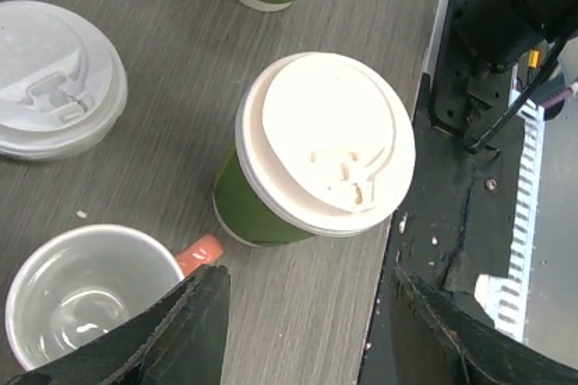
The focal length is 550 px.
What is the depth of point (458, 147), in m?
0.433
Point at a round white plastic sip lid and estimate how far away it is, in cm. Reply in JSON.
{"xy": [34, 88], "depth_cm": 28.3}
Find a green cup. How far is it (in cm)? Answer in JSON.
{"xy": [320, 162], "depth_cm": 24.1}
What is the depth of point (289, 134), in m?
0.236
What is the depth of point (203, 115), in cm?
35.1
